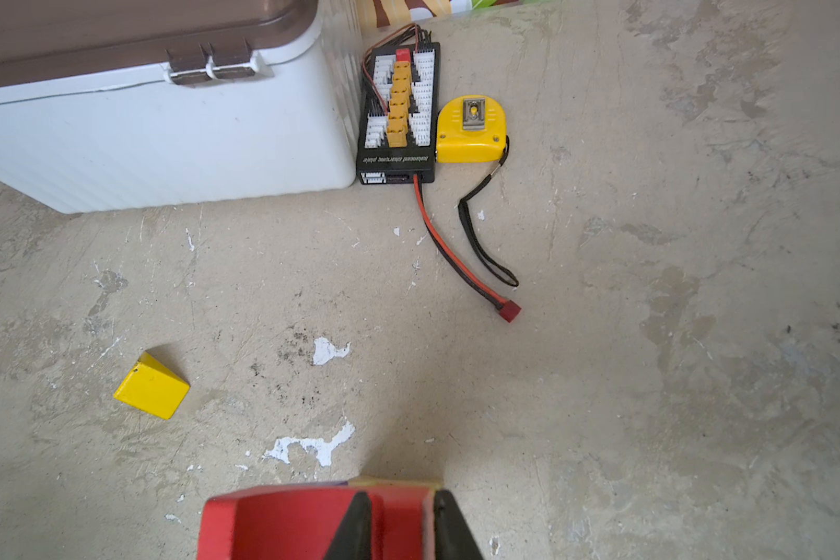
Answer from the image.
### Can you tell me the distance from the gripper's fingers to the brown lid near (39, 29)? (Unit: centimeters)
29.1 cm

### How far should the hand move laterally to line up with the yellow block near (151, 388)? (Unit: centimeters)
18.8 cm to the left

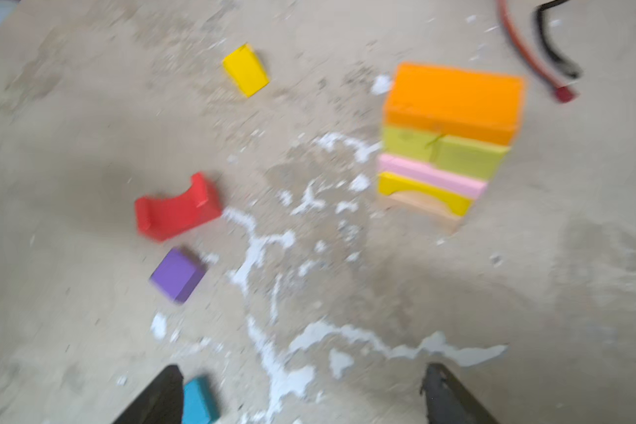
### Can you tell me the distance from the gripper's fingers to the purple cube near (176, 277)? (Unit: centimeters)
18.9 cm

### How far should the hand move laterally to line up with the orange block near (445, 101)? (Unit: centimeters)
6.9 cm to the right

